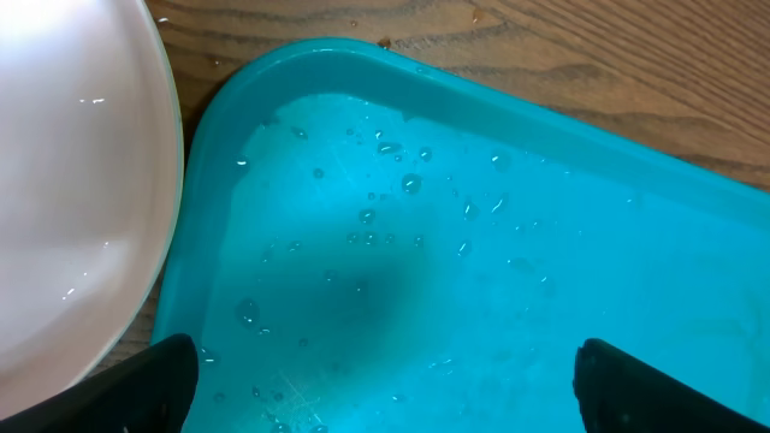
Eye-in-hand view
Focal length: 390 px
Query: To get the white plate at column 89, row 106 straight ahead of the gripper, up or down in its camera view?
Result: Nudge it up.
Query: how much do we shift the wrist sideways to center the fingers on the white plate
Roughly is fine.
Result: 0.09 m left.
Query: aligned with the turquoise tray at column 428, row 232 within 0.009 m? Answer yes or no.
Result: no
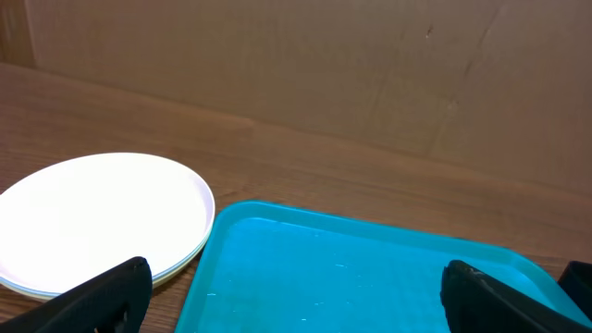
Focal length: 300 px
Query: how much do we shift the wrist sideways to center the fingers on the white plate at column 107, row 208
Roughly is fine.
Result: 0.20 m left.
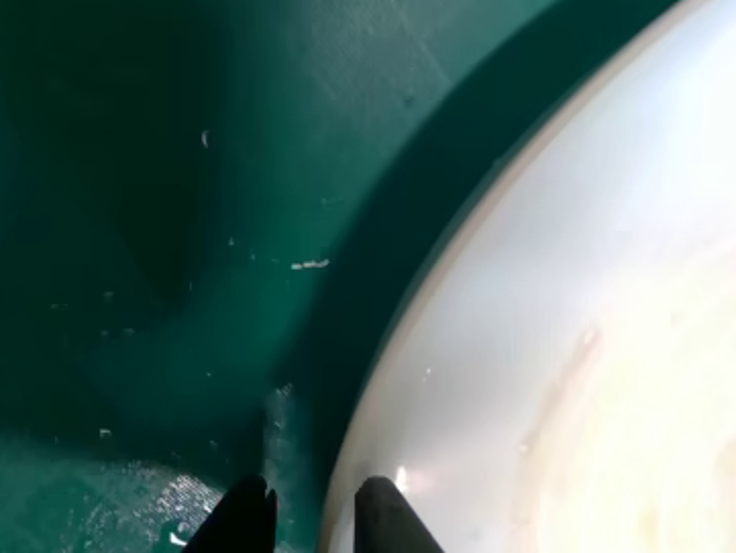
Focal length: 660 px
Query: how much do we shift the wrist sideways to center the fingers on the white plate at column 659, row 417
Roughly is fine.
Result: 0.06 m right.
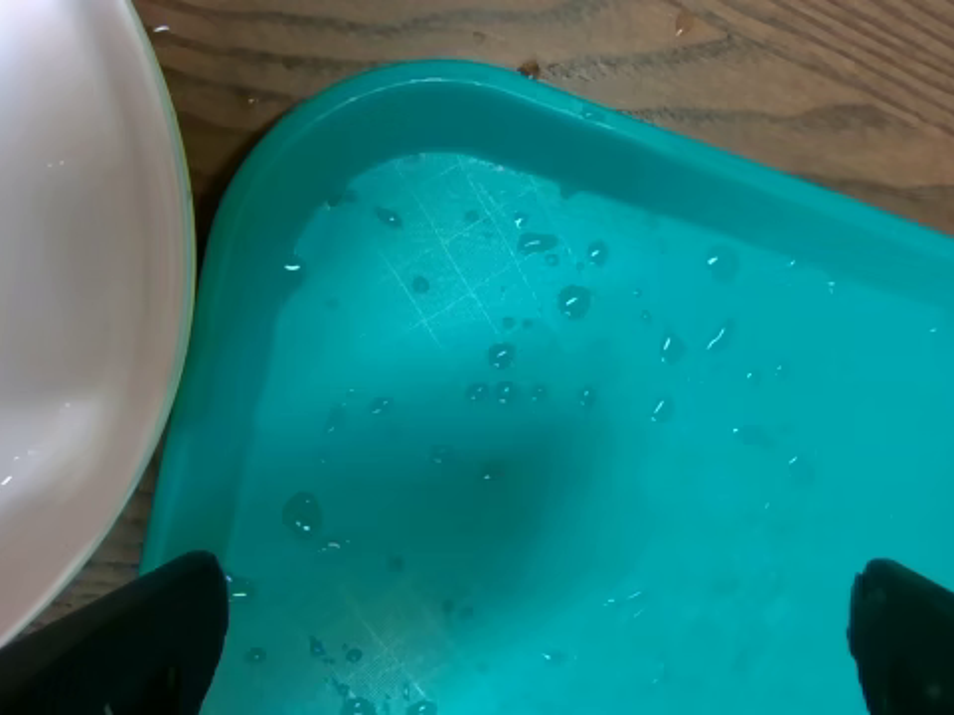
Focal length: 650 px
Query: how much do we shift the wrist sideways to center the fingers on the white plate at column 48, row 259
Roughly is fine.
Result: 0.09 m left.
